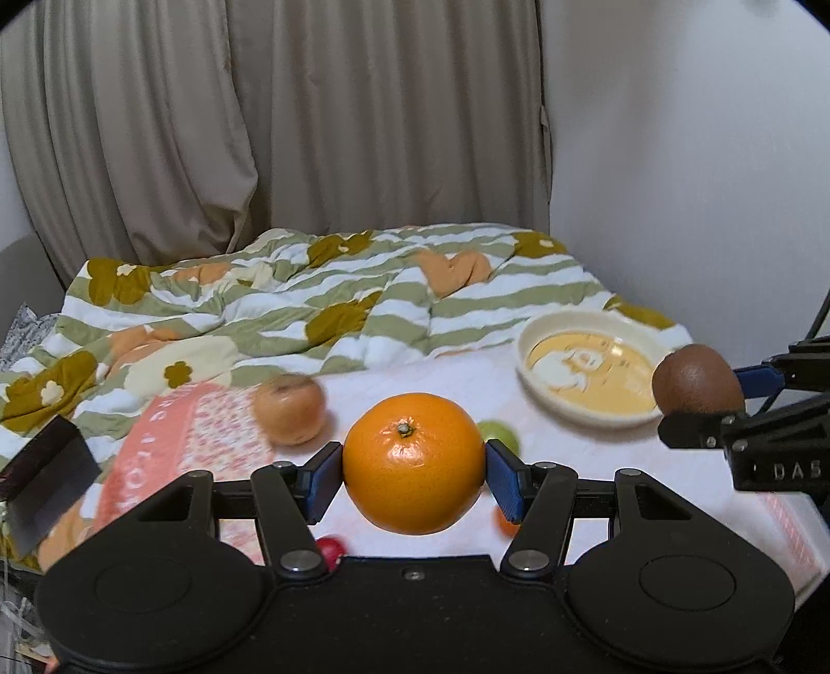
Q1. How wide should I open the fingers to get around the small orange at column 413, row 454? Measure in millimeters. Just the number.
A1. 51

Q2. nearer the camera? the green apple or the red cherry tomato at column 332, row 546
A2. red cherry tomato

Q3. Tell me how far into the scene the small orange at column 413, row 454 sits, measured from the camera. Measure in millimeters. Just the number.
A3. 126

